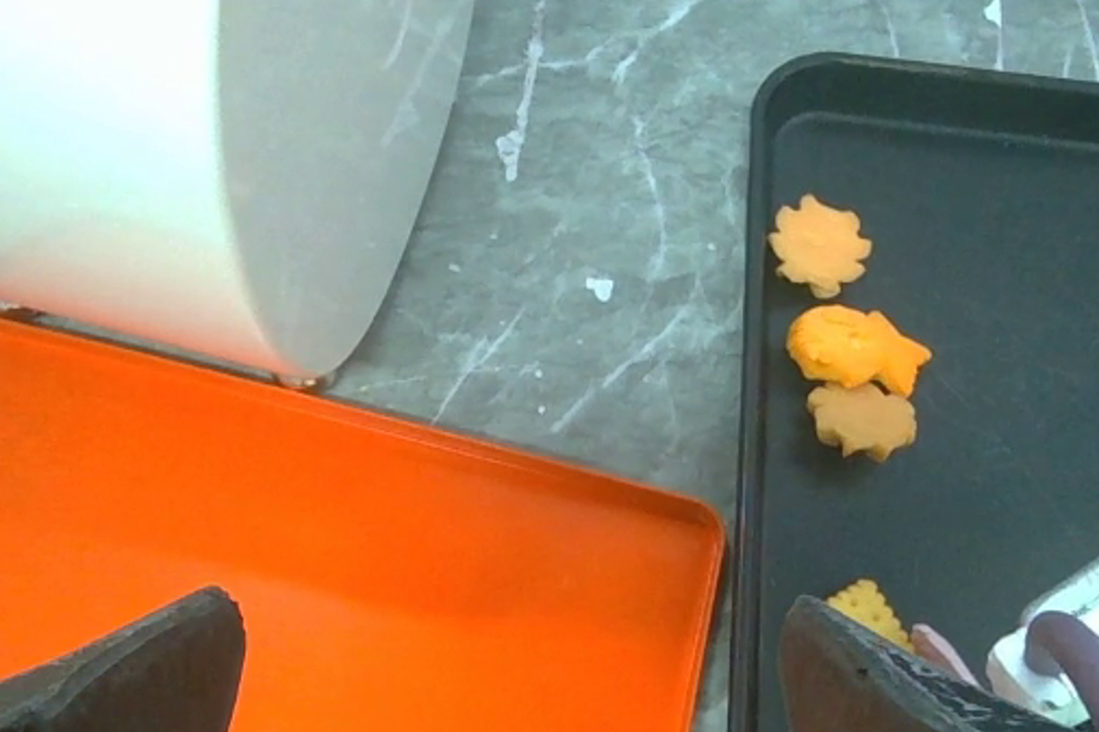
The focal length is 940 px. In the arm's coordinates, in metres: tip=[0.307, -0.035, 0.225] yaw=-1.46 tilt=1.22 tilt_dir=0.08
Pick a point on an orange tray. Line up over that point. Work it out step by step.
Orange tray: at (474, 583)
Where the gripper would land: (487, 730)
Offset right in the picture ≈ -0.007 m
Offset up in the picture ≈ 0.055 m
Picture right, in the arm's axes = (cos(yaw), sin(yaw)) = (cos(-1.46), sin(-1.46)) = (0.111, -0.994)
Picture up, in the arm's axes = (-sin(yaw), cos(yaw)) = (0.994, 0.111)
Move = offset right × picture right + offset up × picture up = -0.007 × (0.111, -0.994) + 0.055 × (0.994, 0.111) = (0.054, 0.013) m
Target = tip + move = (0.307, -0.035) + (0.054, 0.013) = (0.361, -0.022) m
Distance to move = √(0.054² + 0.013²) = 0.056 m
Lined up before moving (within 0.02 m)? 0.056 ≥ 0.02, so no
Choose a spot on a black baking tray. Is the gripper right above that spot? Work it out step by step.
Black baking tray: at (1080, 218)
Where the gripper would land: (487, 730)
Offset right in the picture ≈ 0.265 m
Offset up in the picture ≈ 0.230 m
Picture right, in the arm's axes = (cos(yaw), sin(yaw)) = (cos(-1.46), sin(-1.46)) = (0.111, -0.994)
Picture up, in the arm's axes = (-sin(yaw), cos(yaw)) = (0.994, 0.111)
Move = offset right × picture right + offset up × picture up = 0.265 × (0.111, -0.994) + 0.230 × (0.994, 0.111) = (0.258, -0.238) m
Target = tip + move = (0.307, -0.035) + (0.258, -0.238) = (0.565, -0.273) m
Distance to move = √(0.258² + (-0.238)²) = 0.351 m
Lined up (within 0.02 m)? 0.351 ≥ 0.02, so no
